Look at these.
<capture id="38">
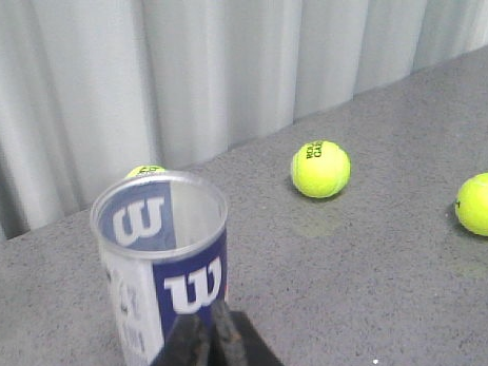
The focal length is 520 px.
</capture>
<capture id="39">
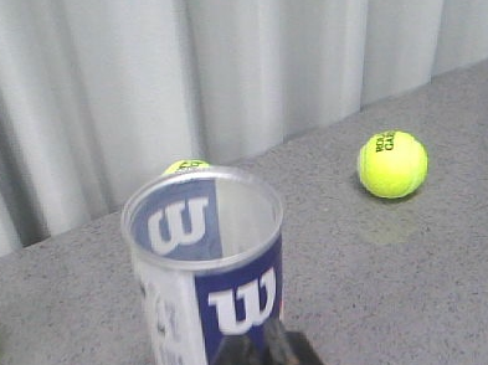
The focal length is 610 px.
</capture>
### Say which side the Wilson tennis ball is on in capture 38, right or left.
right

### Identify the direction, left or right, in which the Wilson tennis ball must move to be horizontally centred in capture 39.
left

